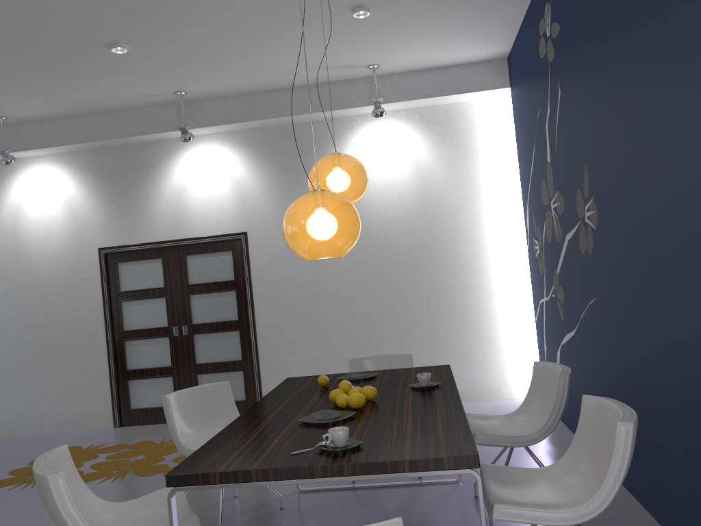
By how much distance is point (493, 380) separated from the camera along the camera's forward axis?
645 cm

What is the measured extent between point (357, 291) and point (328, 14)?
294cm

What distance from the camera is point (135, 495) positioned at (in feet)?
14.6

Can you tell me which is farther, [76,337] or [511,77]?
[76,337]

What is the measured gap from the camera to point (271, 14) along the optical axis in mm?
4647

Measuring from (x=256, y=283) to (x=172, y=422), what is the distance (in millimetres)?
3038

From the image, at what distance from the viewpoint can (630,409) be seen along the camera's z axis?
95.6 inches

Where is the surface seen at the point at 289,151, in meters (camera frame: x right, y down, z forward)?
(-0.67, -1.23, 6.73)

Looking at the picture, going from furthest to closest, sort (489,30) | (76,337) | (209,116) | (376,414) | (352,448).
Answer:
(76,337), (209,116), (489,30), (376,414), (352,448)

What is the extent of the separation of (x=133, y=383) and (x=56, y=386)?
0.92m

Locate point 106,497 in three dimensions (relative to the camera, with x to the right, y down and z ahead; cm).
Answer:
(-180, 172, 447)

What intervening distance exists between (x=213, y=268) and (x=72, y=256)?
5.52 feet

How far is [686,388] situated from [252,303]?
483 centimetres

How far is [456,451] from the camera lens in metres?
2.14

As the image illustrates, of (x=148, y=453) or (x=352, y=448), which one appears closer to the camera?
(x=352, y=448)

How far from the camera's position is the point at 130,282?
6.96m

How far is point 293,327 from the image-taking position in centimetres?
670

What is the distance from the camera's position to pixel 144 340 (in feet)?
22.7

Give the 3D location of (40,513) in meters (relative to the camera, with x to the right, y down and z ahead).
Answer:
(-2.18, 1.76, 4.27)

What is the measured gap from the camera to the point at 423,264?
258 inches

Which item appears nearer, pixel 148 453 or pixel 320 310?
pixel 148 453

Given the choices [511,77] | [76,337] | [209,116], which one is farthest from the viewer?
[76,337]

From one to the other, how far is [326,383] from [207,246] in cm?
359
